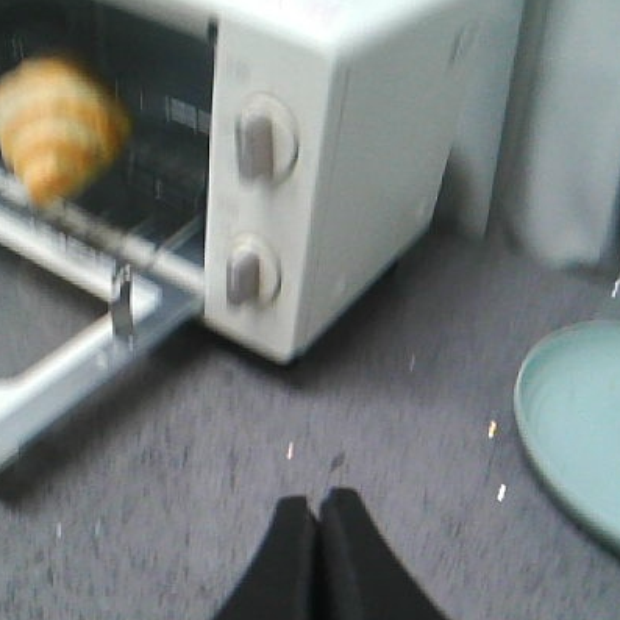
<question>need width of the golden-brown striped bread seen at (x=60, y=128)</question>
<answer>The golden-brown striped bread seen at (x=60, y=128) measures 7.5 cm across.</answer>
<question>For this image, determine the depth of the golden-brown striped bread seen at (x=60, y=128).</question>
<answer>The range from the camera to the golden-brown striped bread seen at (x=60, y=128) is 44.7 cm.</answer>
